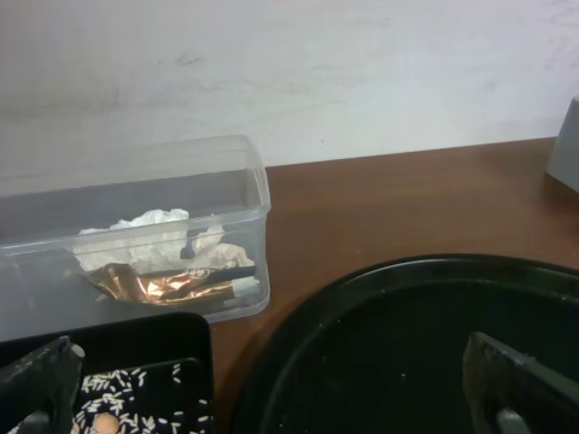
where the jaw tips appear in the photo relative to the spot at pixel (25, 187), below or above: below
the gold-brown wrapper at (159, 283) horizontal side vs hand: left
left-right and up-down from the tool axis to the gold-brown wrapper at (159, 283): left: 0.094 m and down: 0.118 m
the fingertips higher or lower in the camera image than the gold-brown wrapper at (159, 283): lower
